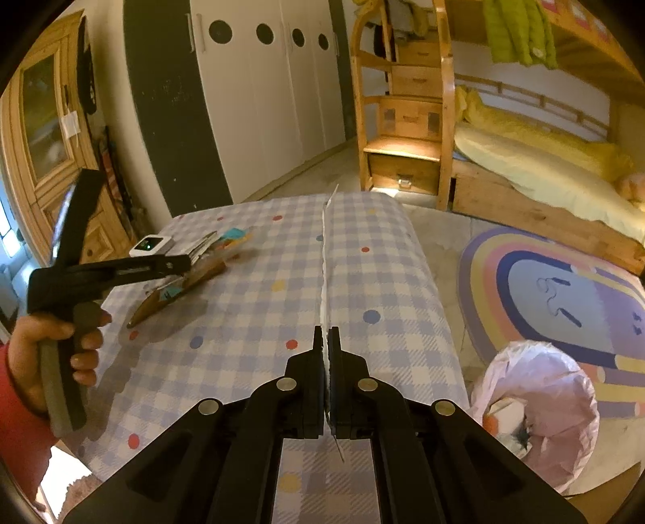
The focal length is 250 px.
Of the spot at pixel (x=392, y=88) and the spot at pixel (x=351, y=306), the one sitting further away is the spot at pixel (x=392, y=88).
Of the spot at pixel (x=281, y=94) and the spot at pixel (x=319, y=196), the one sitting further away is the spot at pixel (x=281, y=94).
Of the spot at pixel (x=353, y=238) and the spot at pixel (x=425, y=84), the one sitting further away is the spot at pixel (x=425, y=84).
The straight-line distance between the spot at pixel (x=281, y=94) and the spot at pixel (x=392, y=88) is 0.80 meters.
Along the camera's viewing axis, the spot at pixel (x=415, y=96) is 1.32 meters out.
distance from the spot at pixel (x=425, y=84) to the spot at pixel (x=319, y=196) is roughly 1.64 meters
